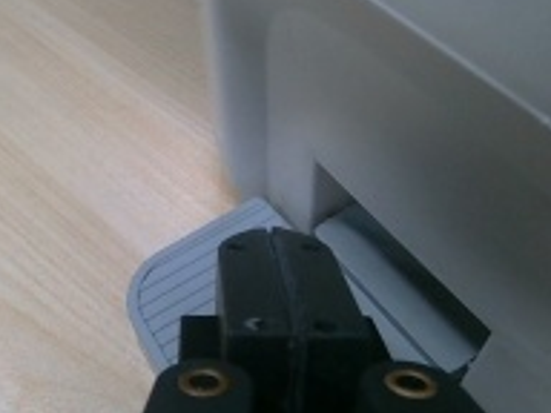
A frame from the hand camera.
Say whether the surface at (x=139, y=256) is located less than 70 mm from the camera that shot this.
no
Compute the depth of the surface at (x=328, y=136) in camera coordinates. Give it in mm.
98
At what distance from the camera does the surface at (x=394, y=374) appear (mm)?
70
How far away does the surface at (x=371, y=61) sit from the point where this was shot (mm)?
78
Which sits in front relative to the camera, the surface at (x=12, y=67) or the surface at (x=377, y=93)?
surface at (x=377, y=93)
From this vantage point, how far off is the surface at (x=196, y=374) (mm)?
68
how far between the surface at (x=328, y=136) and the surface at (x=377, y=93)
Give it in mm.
18
